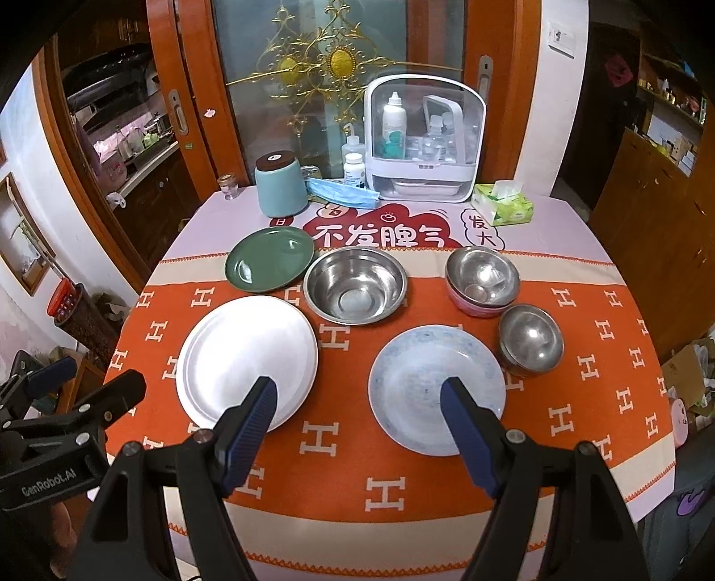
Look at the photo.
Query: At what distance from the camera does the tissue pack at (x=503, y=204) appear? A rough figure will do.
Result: 0.52 m
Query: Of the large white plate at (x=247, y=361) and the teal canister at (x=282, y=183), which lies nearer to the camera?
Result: the large white plate
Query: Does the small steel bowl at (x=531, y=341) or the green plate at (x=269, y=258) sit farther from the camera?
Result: the green plate
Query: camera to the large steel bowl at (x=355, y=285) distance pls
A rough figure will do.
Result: 0.46 m
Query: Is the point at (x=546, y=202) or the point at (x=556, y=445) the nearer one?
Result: the point at (x=556, y=445)
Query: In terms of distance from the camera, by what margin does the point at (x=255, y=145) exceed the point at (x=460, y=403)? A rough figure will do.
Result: 0.56 m
